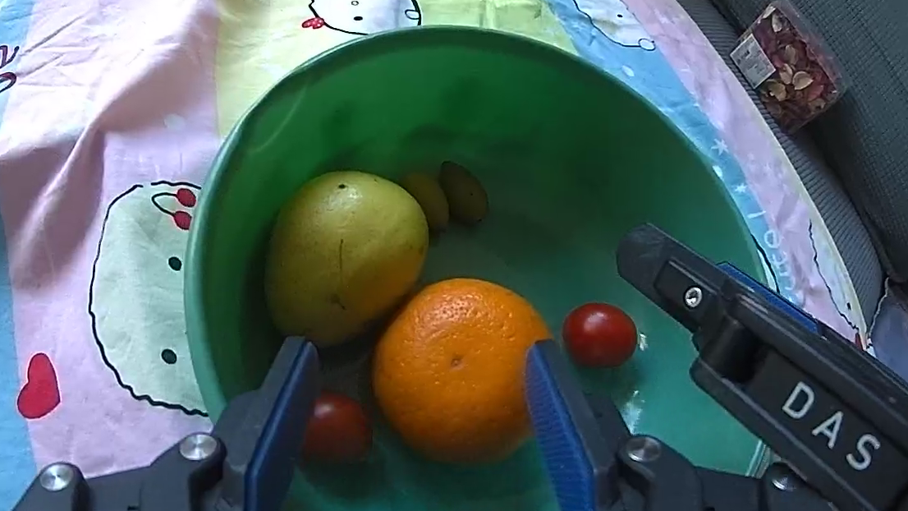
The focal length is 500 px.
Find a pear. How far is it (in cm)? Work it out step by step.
Pixel: (345, 255)
Opposite edges: (271, 232), (415, 286)
Size in the image = sqrt((415 - 271)^2 + (286 - 232)^2) = 154 px
Actual size ≈ 5.3 cm
Depth = focal length * actual size / size in the image = 500 * 5.3 / 154 = 17.2 cm
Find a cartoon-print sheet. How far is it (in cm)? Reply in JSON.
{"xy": [115, 0], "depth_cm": 22.4}
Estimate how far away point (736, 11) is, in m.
0.51
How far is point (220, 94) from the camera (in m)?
0.22
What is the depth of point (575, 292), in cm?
23.0
